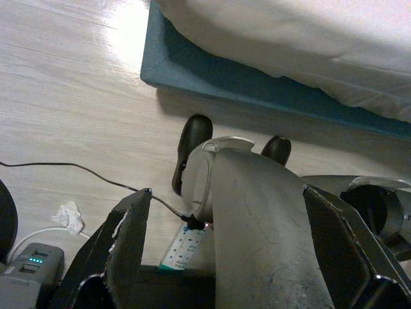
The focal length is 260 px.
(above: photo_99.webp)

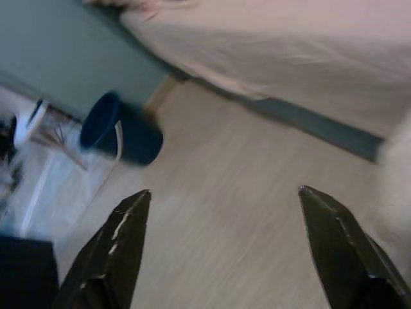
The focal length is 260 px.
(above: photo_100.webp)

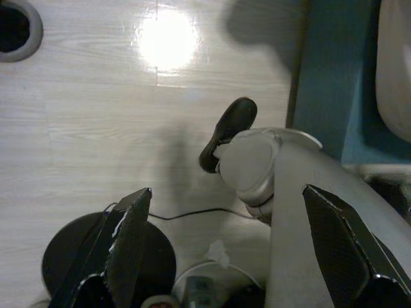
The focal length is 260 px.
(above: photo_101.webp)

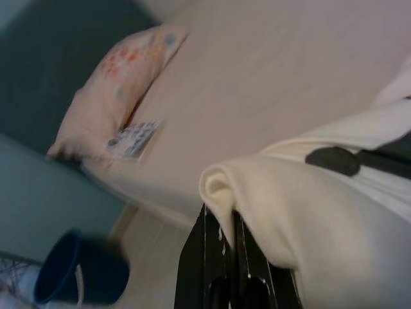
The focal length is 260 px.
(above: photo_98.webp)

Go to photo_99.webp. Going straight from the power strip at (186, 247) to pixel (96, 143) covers 12.8 inches.
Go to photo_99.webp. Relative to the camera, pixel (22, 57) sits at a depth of 20.7 inches.
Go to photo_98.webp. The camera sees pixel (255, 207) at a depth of 2.8 inches.
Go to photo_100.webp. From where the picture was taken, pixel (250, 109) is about 39.9 inches away.
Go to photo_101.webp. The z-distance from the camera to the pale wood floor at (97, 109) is 22.1 inches.
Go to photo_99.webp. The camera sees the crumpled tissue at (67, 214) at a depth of 23.8 inches.
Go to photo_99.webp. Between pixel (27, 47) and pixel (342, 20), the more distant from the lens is pixel (27, 47).
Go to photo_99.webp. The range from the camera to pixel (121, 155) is 23.6 inches.
